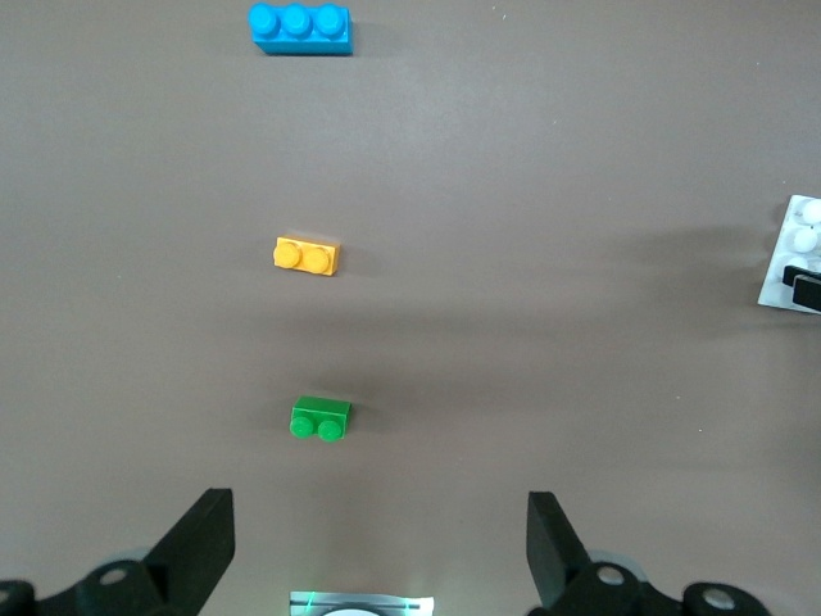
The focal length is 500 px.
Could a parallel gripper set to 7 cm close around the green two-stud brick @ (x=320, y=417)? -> yep
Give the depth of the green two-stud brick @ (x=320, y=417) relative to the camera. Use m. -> Roughly 0.574 m from the viewpoint.
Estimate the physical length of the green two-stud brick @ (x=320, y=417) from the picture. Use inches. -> About 2.5 in, I think.
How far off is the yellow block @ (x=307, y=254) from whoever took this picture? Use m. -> Roughly 0.531 m.
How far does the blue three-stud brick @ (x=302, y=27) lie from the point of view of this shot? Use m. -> About 0.471 m.
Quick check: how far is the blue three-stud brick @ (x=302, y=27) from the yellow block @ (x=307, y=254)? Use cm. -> They're about 21.9 cm apart.
